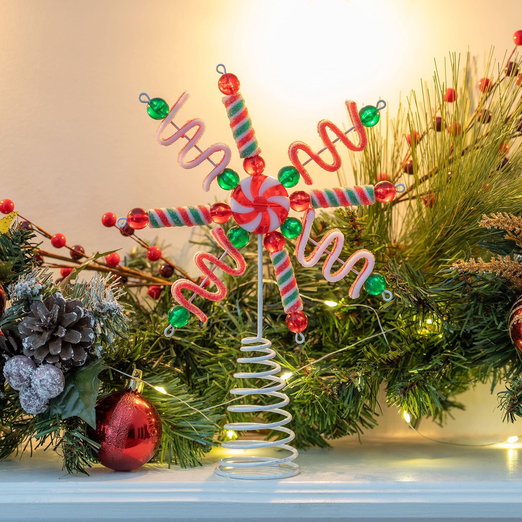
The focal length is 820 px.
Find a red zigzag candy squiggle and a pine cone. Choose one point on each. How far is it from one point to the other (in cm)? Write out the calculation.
Red zigzag candy squiggle: at (193, 143), depth: about 63.1 cm
Pine cone: at (57, 332), depth: about 61.9 cm
Offset across the image: about 17.6 cm
Depth offset = 63.1 - 61.9 = 1.2 cm
Straight-line distance = sqrt(offset across the image^2 + depth offset^2) = sqrt(17.6^2 + 1.2^2) = 17.6 cm
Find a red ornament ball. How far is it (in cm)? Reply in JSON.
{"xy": [125, 431], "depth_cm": 62.3}
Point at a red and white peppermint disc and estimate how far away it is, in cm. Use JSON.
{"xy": [260, 204], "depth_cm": 63.7}
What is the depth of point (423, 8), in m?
0.801
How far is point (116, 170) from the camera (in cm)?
80.7
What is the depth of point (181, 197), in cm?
81.0
